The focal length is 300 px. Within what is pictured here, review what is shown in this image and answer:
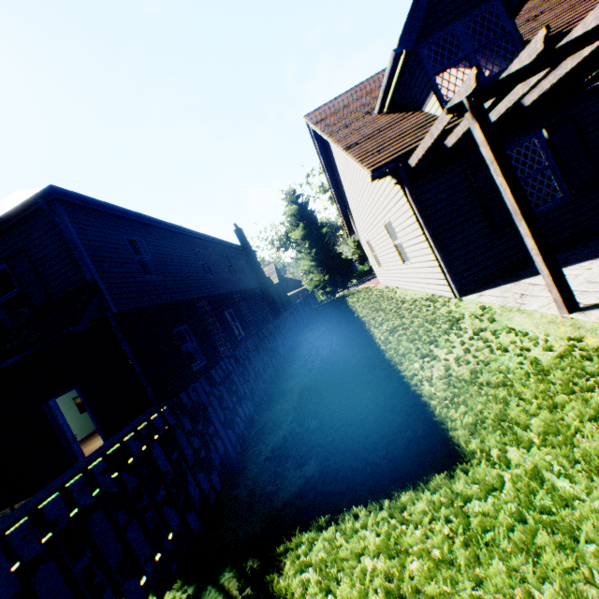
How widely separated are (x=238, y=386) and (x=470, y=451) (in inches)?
154

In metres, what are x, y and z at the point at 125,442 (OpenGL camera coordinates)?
(-1.62, -1.33, -2.79)

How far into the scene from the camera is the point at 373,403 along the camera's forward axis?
13.3 feet

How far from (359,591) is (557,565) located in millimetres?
1090

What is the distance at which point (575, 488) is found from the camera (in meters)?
1.85

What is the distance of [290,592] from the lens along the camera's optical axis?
2.07m

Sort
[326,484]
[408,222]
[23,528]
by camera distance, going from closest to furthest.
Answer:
[23,528] → [326,484] → [408,222]

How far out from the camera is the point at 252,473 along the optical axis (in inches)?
157

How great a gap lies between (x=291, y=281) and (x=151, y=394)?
57244 mm

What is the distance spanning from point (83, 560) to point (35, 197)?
335 inches

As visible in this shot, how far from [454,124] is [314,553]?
25.7 ft

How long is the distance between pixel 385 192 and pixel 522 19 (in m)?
6.85

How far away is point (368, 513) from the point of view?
7.95 ft

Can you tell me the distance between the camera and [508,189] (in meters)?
3.75

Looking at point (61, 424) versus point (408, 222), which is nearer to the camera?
point (408, 222)

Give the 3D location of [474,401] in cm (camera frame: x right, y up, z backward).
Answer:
(183, -106, -313)

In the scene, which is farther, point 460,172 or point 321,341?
point 321,341

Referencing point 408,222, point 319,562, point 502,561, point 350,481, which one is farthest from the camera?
point 408,222

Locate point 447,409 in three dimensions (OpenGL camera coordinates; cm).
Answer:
(159, -118, -320)

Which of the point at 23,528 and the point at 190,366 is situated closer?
the point at 23,528

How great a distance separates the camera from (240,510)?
3.34m

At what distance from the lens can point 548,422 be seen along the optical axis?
237 cm

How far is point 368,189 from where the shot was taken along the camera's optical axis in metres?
9.70
